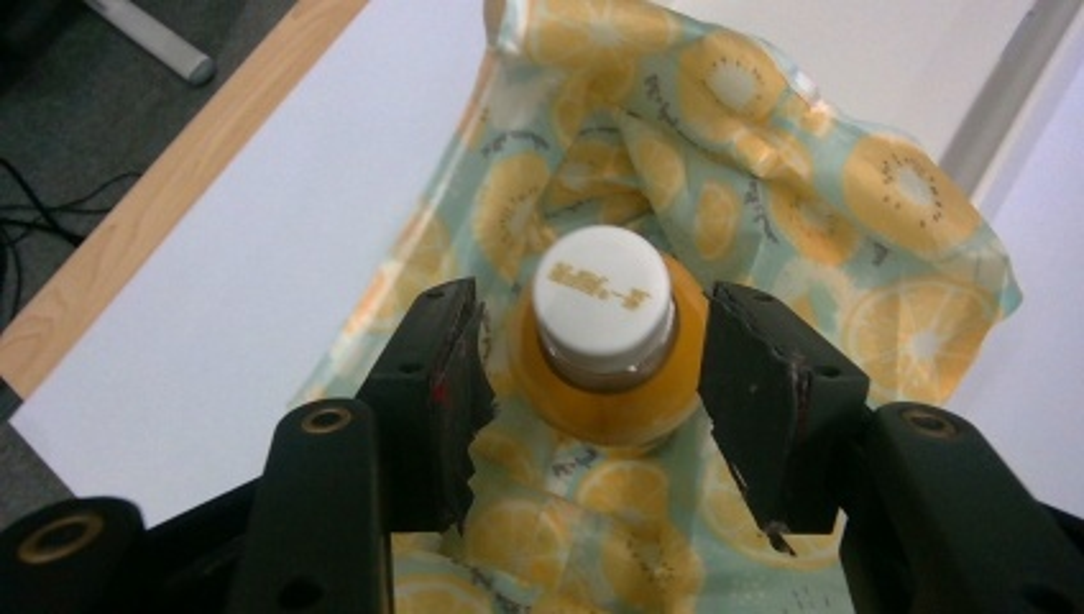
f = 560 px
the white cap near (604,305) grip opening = 0.028 m.
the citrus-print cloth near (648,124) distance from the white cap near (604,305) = 0.142 m.
